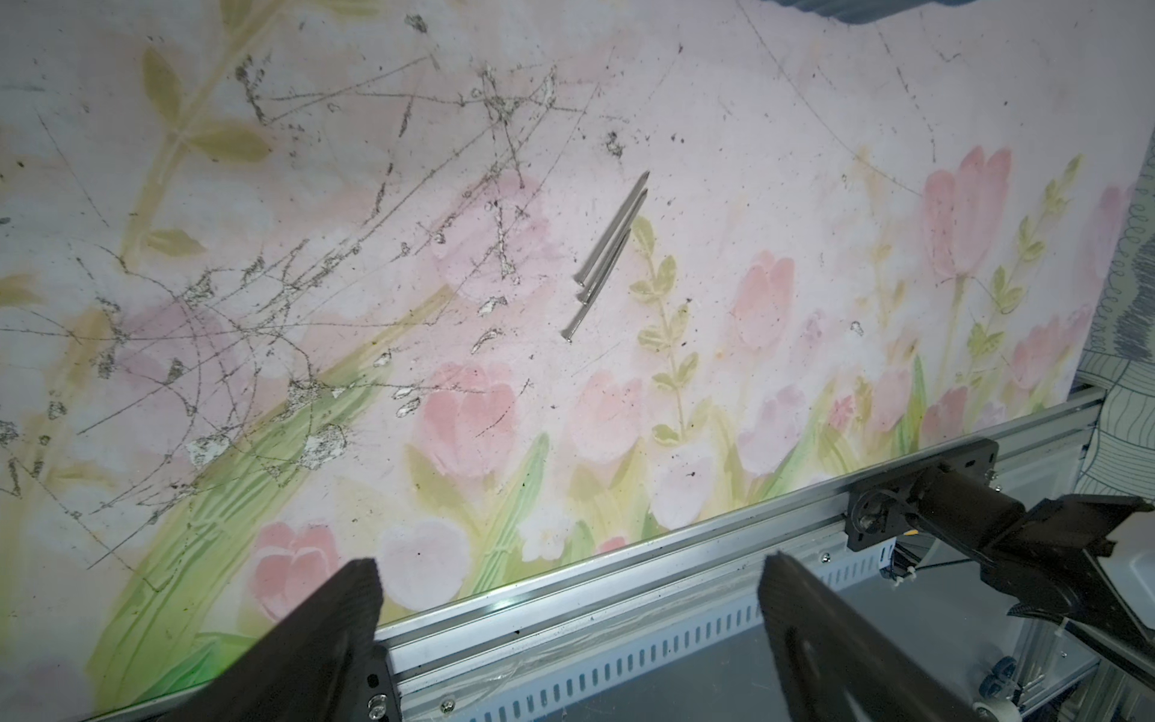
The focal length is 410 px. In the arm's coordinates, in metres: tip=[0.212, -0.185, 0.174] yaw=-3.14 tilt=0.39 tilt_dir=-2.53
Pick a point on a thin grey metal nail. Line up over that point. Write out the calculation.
Thin grey metal nail: pixel (627, 204)
Where the gripper would land: (483, 375)
Gap right in the picture ≈ 0.090 m
Gap up in the picture ≈ 0.093 m
Picture right, in the arm's axes = (cos(yaw), sin(yaw)) = (cos(-3.14), sin(-3.14)) = (-1.000, -0.002)
Picture up, in the arm's axes = (-sin(yaw), cos(yaw)) = (0.002, -1.000)
Move = gap right * picture right + gap up * picture up = 0.090 * (-1.000, -0.002) + 0.093 * (0.002, -1.000) = (-0.090, -0.093) m
Target = tip + move = (0.212, -0.185) + (-0.090, -0.093) = (0.122, -0.278) m
Length of the move = sqrt((-0.090)^2 + (-0.093)^2) = 0.129 m
Lined up to begin with (within 0.02 m)? 0.129 >= 0.02, so no
